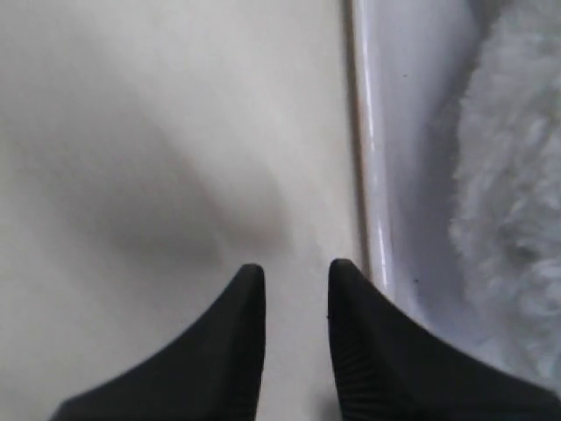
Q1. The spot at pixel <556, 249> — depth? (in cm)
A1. 8.8

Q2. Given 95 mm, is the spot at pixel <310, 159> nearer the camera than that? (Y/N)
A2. N

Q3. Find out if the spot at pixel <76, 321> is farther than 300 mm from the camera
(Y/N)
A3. N

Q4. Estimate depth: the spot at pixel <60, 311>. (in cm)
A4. 14.1

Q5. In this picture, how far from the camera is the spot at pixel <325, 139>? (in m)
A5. 0.151

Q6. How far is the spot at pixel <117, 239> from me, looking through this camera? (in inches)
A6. 5.5

